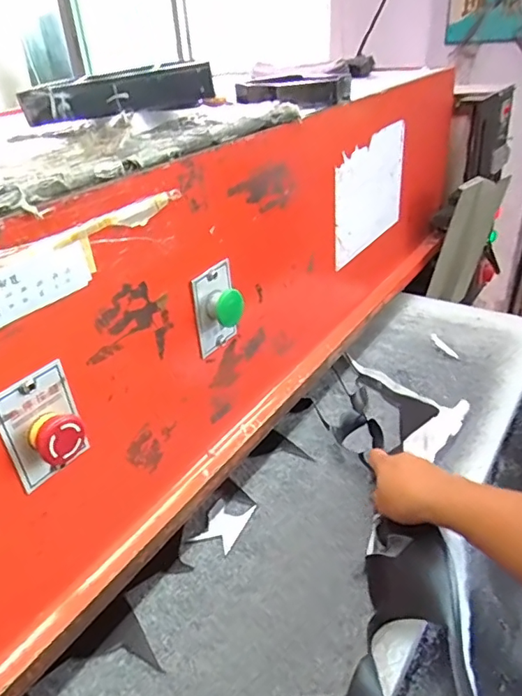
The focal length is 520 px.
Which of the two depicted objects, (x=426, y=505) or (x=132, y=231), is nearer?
(x=132, y=231)

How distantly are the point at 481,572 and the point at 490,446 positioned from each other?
17.1 cm

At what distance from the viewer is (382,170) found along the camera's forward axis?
0.797 meters

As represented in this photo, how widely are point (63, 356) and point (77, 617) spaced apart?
232 millimetres

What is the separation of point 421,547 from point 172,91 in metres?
0.500

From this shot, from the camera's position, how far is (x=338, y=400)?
78.1 centimetres

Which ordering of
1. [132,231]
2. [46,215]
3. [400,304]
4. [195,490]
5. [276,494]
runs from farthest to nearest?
1. [400,304]
2. [276,494]
3. [195,490]
4. [132,231]
5. [46,215]

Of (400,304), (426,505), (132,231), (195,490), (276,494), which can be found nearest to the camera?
(132,231)

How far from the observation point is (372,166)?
2.509 ft

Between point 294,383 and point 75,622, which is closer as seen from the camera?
point 75,622

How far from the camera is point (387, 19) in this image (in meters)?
1.715

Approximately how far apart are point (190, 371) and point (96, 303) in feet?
0.506

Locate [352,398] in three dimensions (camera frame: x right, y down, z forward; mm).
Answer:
(135, 74, 762)

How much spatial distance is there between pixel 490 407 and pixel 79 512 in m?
0.574

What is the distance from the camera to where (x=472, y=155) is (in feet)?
3.419

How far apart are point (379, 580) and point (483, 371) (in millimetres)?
441

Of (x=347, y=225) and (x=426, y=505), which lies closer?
(x=426, y=505)

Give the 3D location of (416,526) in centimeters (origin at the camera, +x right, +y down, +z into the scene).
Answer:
(15.9, 18.2, 53.0)

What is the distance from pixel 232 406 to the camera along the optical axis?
1.989ft

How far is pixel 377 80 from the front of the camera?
0.940 meters

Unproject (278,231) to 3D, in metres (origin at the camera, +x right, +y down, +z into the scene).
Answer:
(0.020, -0.136, 0.602)

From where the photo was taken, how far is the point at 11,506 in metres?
0.390

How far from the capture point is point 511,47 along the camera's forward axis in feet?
4.770
